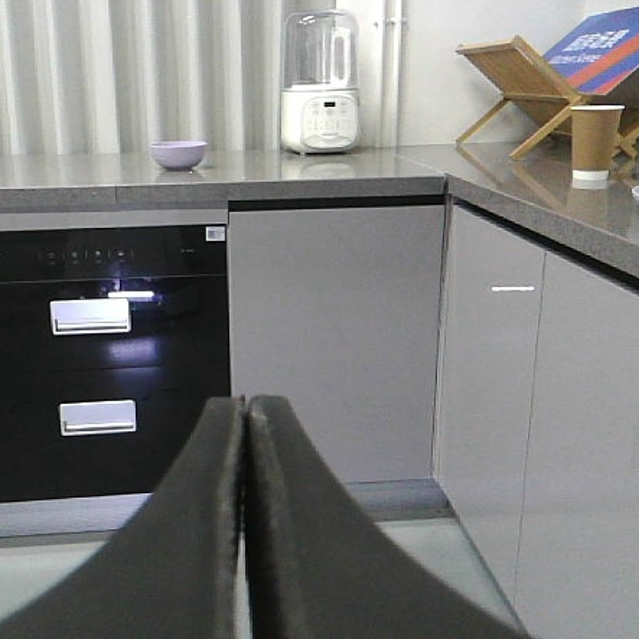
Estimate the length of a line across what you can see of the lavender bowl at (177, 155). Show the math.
Physical size ≈ 11.6 cm
Endpoints: (152, 155), (204, 155)
Apparent size = 204 - 152 = 52 px
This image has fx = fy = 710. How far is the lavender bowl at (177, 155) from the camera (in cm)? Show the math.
Depth = focal length × physical size / apparent size = 710 × 11.6 / 52 = 158.4 cm
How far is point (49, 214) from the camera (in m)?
1.438
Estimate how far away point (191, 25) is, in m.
1.939
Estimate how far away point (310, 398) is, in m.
1.597
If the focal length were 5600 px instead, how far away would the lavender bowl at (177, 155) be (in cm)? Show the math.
Depth = focal length × physical size / apparent size = 5600 × 11.6 / 52 = 1249.2 cm
